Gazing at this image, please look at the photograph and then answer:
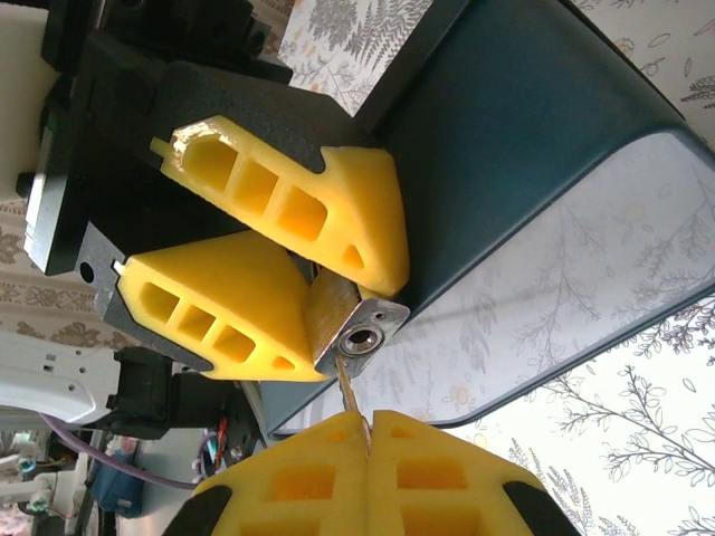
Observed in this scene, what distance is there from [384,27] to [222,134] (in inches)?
14.53

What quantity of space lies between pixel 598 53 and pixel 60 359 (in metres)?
0.470

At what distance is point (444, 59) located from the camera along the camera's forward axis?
4.63 inches

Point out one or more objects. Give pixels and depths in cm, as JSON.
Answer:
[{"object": "round keyhole", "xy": [360, 341], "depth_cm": 11.4}, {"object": "padlock", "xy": [344, 316], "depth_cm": 10.9}, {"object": "smooth dark-teal box", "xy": [536, 145], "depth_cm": 9.4}]

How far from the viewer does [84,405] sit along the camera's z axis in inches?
15.95

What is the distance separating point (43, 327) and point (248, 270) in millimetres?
746

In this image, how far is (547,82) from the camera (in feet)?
0.309

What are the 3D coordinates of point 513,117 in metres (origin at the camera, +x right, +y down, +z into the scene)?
(0.035, -0.034, 0.099)

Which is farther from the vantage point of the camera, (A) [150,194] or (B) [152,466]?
(B) [152,466]

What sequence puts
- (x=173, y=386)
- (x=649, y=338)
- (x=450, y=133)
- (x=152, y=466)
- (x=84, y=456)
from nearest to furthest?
(x=450, y=133) → (x=649, y=338) → (x=173, y=386) → (x=152, y=466) → (x=84, y=456)

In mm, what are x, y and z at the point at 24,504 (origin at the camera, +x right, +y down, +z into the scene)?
(-914, 642, 1173)

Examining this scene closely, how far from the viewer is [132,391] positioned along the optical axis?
442 mm

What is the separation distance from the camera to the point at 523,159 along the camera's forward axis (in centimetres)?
9.6

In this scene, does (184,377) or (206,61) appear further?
(184,377)

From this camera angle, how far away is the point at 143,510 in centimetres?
76.7

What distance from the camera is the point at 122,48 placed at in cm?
9.5

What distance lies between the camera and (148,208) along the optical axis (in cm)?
13.4

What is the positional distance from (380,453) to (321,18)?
575 mm
